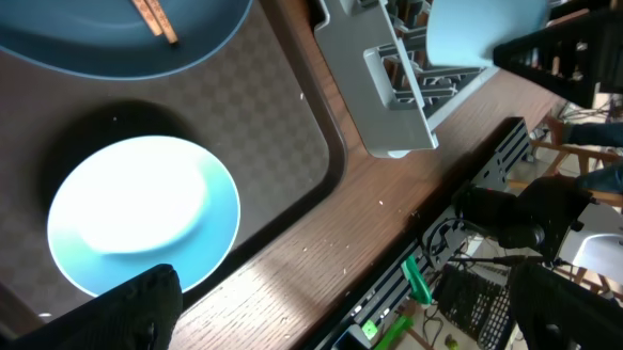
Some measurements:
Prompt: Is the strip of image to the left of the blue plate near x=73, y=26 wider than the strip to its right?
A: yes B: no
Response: B

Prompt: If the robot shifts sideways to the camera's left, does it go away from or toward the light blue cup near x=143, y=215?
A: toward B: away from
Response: A

